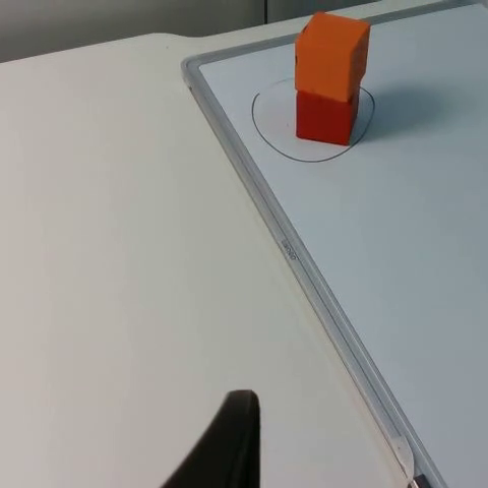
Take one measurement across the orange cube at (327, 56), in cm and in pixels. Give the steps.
Real size ~ 6.3 cm
Endpoints: (295, 50), (365, 64)
Apparent size = sqrt((365 - 295)**2 + (64 - 50)**2) = 71 px
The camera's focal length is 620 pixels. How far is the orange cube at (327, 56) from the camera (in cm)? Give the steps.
Depth = focal length * real size / apparent size = 620 * 6.3 / 71 = 55.0 cm
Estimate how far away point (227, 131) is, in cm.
60.5
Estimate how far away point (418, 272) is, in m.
0.49
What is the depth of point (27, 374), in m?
0.43
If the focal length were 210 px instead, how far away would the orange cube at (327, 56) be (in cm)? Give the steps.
Depth = focal length * real size / apparent size = 210 * 6.3 / 71 = 18.6 cm
